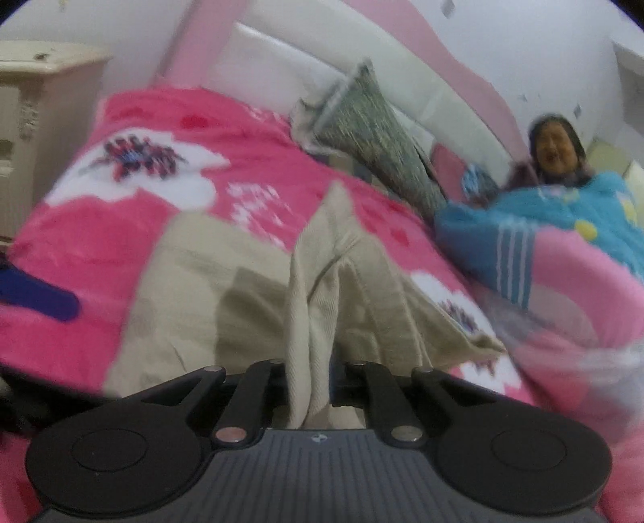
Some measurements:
[request] Do you think the spot at [135, 108] or the spot at [121, 304] is closer to the camera?
[reply] Going with the spot at [121, 304].
[request] Need to know if the spot at [393, 222] is further from the camera than the spot at [494, 128]. True or false?
[reply] False.
[request] Checking: how far is the spot at [118, 254] from my camera right now in centimeters? Round it.
[reply] It's about 15 centimeters away.
[request] camera to the spot at [472, 460] distance pls
(in centimeters) Round it.
[reply] 4 centimeters from the camera.
[request] Say the depth of the spot at [386, 36]. (in centimeters) Round it.
[reply] I'd estimate 62 centimeters.
[request] Between the spot at [135, 108] and the spot at [393, 222], how far is it in centimeters? Round it.
[reply] Around 46 centimeters.
